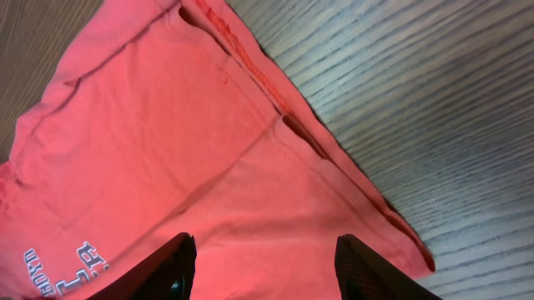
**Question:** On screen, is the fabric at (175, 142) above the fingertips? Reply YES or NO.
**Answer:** YES

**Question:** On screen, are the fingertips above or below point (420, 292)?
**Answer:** above

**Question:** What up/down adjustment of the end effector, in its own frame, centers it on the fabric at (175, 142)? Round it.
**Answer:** 0.03 metres down

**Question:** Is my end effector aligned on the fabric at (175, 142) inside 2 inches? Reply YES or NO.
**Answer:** NO

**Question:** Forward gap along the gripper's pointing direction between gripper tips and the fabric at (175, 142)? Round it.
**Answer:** 0.16 metres

